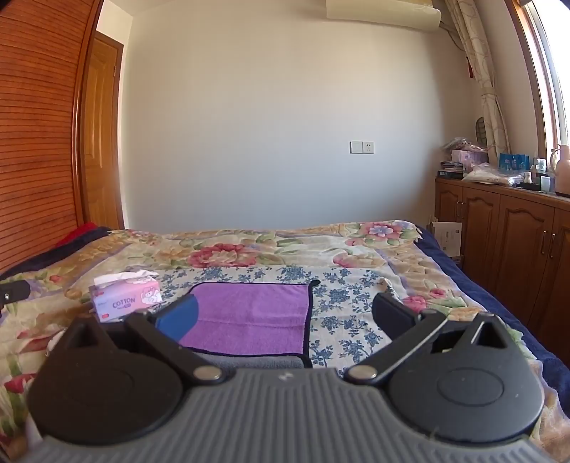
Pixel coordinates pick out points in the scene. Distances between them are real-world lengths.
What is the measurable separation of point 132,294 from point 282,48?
6.091 feet

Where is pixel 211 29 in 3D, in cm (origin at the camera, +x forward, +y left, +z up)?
(154.0, 58.6, 158.9)

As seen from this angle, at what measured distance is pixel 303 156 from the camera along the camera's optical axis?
1774 mm

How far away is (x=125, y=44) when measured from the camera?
1.565m

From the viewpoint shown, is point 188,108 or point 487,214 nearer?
point 487,214

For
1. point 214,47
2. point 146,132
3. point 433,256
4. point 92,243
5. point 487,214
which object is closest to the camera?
point 433,256

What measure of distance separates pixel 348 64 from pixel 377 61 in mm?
228

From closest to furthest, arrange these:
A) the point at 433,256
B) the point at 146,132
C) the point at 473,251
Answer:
the point at 433,256 < the point at 473,251 < the point at 146,132

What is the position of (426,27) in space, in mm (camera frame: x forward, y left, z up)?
(1348, -1083, 1594)

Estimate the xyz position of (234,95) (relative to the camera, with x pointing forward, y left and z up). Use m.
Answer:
(1.688, 0.376, 0.991)

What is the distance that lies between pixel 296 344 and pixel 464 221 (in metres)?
1.472

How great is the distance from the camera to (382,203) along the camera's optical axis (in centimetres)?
181.1

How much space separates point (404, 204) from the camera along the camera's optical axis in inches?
70.81

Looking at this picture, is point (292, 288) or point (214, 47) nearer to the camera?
point (292, 288)

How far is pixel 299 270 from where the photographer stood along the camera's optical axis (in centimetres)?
69.6

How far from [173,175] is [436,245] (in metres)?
1.805

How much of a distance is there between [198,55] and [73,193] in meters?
1.414

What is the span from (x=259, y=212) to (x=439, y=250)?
1.303m

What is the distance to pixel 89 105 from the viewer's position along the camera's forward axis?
4.502 feet

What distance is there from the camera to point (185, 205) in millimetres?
1917

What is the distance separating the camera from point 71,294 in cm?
55.4

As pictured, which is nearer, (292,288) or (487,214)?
(292,288)

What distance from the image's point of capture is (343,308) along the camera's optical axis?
497 millimetres
